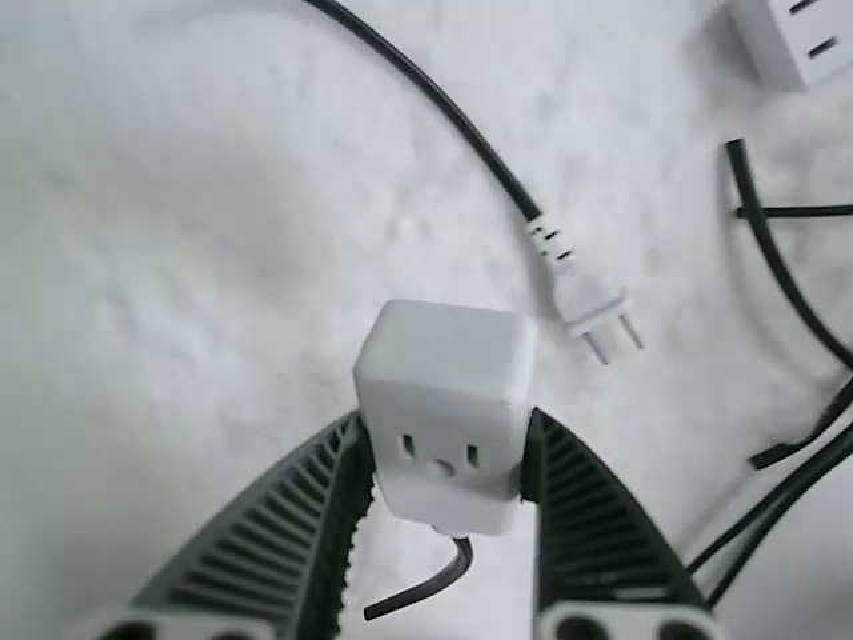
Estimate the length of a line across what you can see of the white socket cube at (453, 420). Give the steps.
Actual span ≈ 3.0 cm
Edge pixels: (359, 409), (526, 429)
Span in the image = √((526 − 359)² + (429 − 409)²) = 168 px
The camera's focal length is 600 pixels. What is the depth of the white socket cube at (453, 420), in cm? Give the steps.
Depth = focal length × actual span / span in the image = 600 × 3.0 / 168 = 10.7 cm
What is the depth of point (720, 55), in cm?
16.8
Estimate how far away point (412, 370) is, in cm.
10.3
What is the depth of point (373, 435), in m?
0.12
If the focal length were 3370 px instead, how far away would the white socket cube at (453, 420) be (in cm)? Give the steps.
Depth = focal length × actual span / span in the image = 3370 × 3.0 / 168 = 60.2 cm
